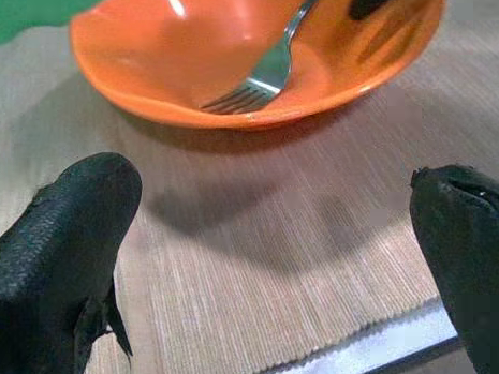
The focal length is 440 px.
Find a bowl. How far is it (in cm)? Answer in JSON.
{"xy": [179, 35], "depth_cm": 28.9}
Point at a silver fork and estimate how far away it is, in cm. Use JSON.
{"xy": [267, 78], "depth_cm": 25.5}
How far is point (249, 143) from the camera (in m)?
0.231
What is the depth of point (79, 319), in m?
0.072
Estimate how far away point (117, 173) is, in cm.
8.6
